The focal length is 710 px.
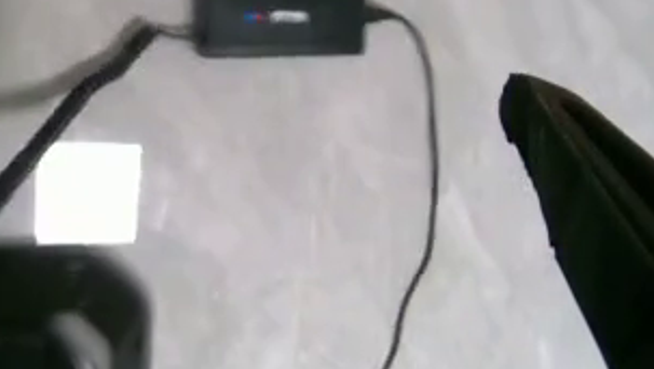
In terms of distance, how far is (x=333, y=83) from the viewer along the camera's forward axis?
88.0 centimetres

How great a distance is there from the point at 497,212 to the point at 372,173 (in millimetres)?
213

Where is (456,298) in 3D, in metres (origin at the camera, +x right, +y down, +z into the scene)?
(0.171, 0.155, 1.055)

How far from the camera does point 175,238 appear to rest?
0.84 metres

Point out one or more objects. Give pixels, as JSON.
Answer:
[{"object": "cable", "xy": [432, 143]}]

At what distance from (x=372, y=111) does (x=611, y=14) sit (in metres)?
0.41

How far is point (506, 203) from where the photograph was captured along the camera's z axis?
3.467ft

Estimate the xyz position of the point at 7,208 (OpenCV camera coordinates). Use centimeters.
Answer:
(-34.7, 2.9, 72.9)

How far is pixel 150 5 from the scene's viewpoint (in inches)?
29.79

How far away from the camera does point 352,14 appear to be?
0.84m

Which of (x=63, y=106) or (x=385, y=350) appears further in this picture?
(x=385, y=350)

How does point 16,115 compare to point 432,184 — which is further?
point 432,184

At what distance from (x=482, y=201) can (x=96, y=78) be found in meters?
0.56

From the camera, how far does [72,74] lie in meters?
0.74

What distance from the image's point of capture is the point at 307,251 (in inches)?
36.52

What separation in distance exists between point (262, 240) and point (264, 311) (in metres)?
0.09

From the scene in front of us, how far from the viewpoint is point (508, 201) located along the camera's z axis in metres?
1.06

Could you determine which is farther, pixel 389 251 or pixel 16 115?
pixel 389 251
